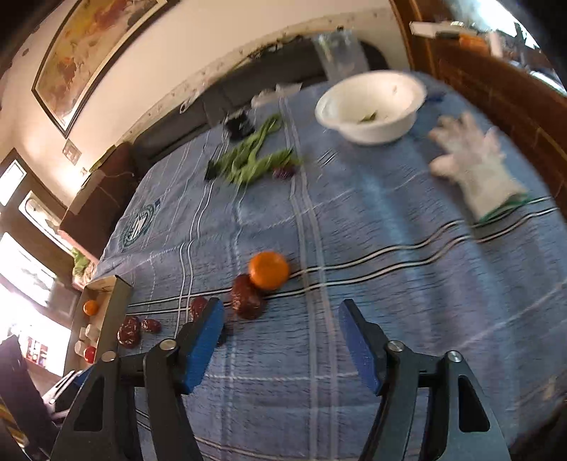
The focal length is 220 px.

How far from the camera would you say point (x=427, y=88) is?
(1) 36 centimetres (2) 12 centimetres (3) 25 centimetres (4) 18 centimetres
3
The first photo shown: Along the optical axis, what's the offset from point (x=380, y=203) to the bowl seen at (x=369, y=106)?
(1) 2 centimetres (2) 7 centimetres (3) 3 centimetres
2
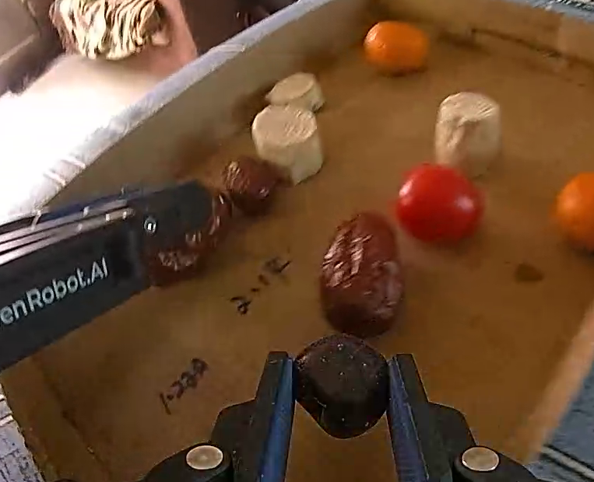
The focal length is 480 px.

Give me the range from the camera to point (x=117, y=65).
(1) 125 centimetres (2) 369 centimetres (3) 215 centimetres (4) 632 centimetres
3
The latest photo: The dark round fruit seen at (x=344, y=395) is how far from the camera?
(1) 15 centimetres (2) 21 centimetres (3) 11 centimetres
3
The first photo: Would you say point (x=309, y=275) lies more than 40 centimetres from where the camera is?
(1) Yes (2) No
2
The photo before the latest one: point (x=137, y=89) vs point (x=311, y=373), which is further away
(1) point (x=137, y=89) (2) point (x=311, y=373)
1
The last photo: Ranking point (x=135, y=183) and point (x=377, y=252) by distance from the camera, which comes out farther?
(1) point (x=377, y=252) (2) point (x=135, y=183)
2
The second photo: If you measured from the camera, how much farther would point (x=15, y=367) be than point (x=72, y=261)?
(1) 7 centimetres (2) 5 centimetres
1
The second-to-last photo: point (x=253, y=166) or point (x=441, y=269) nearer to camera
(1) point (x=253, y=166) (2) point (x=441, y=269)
2
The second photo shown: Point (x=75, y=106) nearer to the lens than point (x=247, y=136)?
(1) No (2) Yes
1
